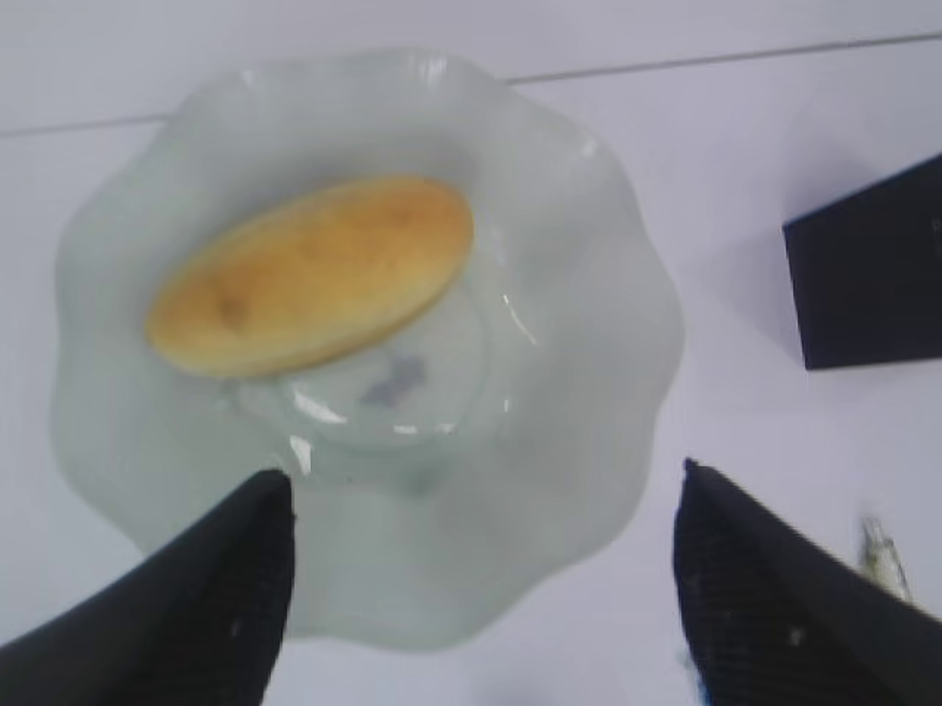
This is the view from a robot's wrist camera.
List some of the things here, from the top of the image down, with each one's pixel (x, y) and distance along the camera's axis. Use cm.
- black box: [866, 268], 28.3 cm
- bread roll: [323, 275], 24.0 cm
- pale green glass bowl: [442, 471], 29.9 cm
- small metallic object: [880, 562], 31.6 cm

